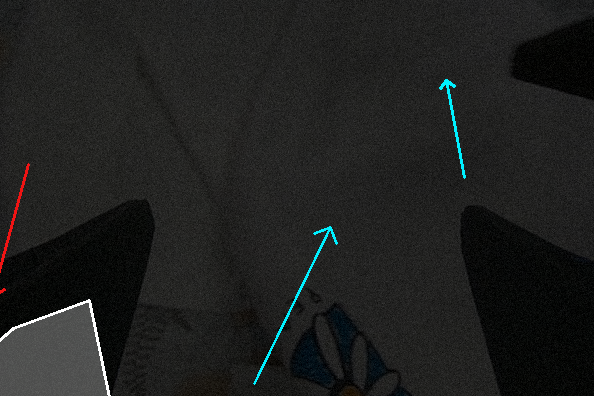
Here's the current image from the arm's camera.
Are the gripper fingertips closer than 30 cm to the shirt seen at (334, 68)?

Yes.

